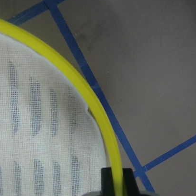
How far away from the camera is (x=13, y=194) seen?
17.7 centimetres

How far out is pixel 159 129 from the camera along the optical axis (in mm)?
291

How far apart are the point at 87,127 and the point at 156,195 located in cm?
6.8

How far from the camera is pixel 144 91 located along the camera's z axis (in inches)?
10.83

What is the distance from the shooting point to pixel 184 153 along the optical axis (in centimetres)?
30.7

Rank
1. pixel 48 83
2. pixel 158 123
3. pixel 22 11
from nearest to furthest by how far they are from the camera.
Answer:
pixel 48 83, pixel 22 11, pixel 158 123

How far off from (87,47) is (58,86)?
0.337 feet

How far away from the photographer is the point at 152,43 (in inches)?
10.33

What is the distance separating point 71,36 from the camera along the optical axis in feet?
0.80

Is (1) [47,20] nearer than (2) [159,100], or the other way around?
(1) [47,20]

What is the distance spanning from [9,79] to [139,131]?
0.18 meters

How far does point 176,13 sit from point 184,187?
24.0 centimetres

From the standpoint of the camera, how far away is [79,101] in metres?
0.16

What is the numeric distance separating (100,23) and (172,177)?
0.23 meters

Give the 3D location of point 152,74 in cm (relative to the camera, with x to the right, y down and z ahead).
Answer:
(6.7, -2.9, 27.1)

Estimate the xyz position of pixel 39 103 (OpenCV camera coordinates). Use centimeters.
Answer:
(-4.4, 0.4, 16.6)

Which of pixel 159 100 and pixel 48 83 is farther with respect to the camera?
pixel 159 100

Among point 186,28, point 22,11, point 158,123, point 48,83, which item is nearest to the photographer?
point 48,83

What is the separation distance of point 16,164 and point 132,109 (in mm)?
154

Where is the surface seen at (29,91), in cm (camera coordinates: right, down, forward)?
(-5.0, -0.5, 16.4)

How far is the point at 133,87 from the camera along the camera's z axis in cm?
27.1

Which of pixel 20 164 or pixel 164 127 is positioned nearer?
pixel 20 164

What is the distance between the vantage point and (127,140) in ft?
0.94
